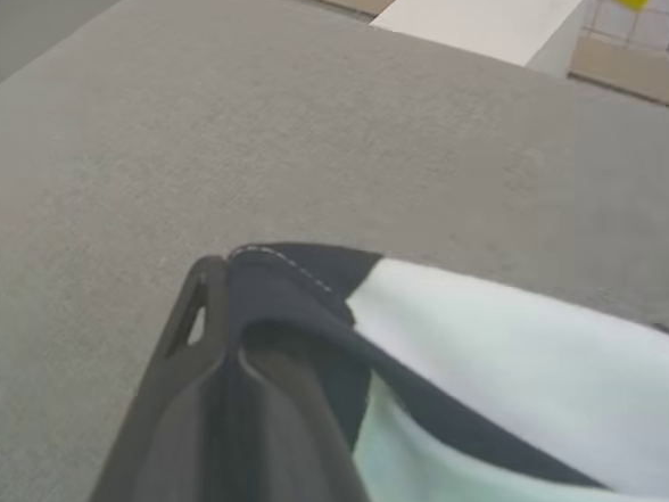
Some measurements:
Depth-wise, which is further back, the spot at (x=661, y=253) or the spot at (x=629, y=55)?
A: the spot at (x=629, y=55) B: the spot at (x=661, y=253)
A
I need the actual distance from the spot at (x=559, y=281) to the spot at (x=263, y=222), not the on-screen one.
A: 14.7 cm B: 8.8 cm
A
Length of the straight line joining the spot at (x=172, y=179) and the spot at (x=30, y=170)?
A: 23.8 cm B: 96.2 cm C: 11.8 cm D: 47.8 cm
C
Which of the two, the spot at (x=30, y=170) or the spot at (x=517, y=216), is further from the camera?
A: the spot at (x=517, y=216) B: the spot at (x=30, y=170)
B
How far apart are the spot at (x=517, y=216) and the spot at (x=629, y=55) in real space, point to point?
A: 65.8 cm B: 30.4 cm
A
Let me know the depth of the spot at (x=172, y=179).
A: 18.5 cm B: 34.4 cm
B
